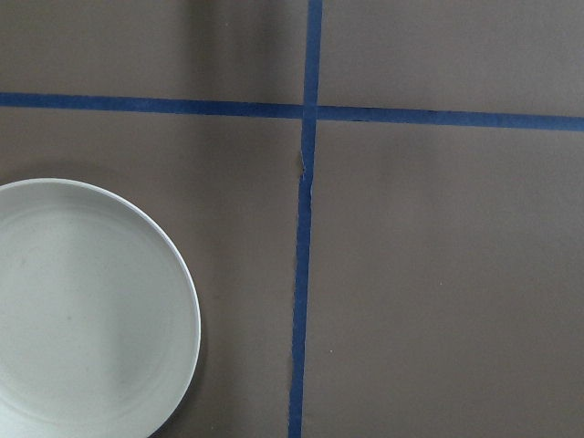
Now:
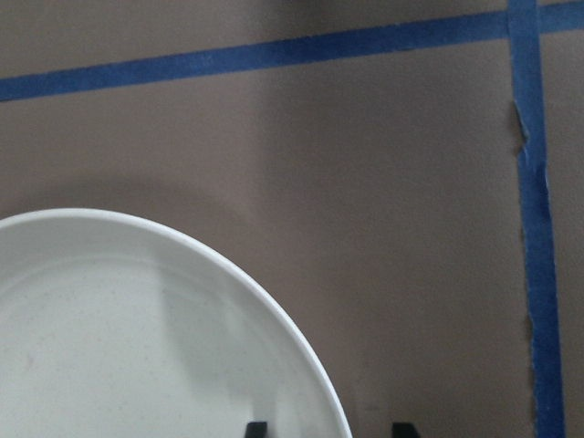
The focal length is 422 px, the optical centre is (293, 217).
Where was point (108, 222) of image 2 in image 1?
[81, 187]
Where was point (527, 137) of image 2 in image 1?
[304, 169]
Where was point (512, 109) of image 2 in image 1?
[299, 155]
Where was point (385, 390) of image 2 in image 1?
[224, 289]
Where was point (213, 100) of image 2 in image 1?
[146, 126]
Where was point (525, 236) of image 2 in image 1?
[298, 218]
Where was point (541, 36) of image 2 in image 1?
[317, 120]
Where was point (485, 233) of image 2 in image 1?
[280, 214]
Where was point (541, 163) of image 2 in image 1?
[310, 183]
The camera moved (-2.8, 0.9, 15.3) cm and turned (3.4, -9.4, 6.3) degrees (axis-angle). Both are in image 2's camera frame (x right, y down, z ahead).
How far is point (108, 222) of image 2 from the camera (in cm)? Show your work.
In image 1: (81, 187)
Lens distortion: small
With the camera's turn undone = (81, 187) rotated by (-3.4, 9.4, -6.3) degrees = (161, 231)
Shift in x = 161 - 108 = 53 px
Pixels from centre = 161 - 293 = -132 px
Depth = (focal length × move right - pixels from centre × move ahead) / shift = (422 × (-2.8) - (-132) × 15.3) / 53 = (-1181.6 - (-2019.6)) / 53 = 838 / 53 = 15.8 cm
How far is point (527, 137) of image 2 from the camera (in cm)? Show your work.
In image 1: (304, 169)
Lens distortion: small
With the camera's turn undone = (304, 169) rotated by (-3.4, 9.4, -6.3) degrees = (370, 189)
Shift in x = 370 - 527 = -157 px
Pixels from centre = 370 - 293 = 77 px
Depth = (focal length × move right - pixels from centre × move ahead) / shift = (422 × (-2.8) - 77 × 15.3) / (-157) = (-1181.6 - 1178.1) / (-157) = -2359.7 / (-157) = 15.0 cm
